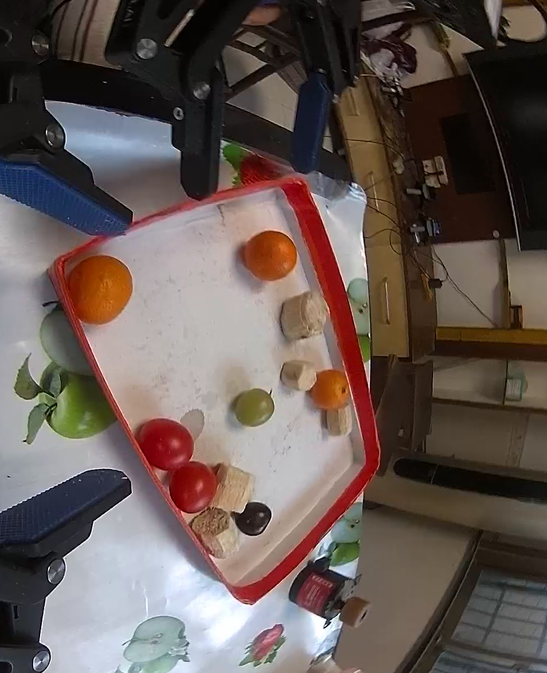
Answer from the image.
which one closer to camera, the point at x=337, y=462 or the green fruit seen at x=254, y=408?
The green fruit seen at x=254, y=408.
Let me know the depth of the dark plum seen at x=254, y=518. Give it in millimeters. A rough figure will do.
242 mm.
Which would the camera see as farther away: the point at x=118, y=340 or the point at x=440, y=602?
The point at x=440, y=602.
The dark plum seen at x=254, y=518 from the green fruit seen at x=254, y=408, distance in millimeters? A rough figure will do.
88 mm.
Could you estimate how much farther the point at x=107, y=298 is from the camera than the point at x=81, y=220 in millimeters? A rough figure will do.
58 mm.
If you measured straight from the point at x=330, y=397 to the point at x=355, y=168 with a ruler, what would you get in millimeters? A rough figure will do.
1726 mm.
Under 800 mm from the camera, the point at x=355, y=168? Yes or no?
No.
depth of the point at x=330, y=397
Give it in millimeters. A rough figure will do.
293 mm.
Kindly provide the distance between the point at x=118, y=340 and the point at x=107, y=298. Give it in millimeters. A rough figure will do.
42 mm.
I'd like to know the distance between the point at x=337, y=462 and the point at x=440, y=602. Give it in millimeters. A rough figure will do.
1571 mm.
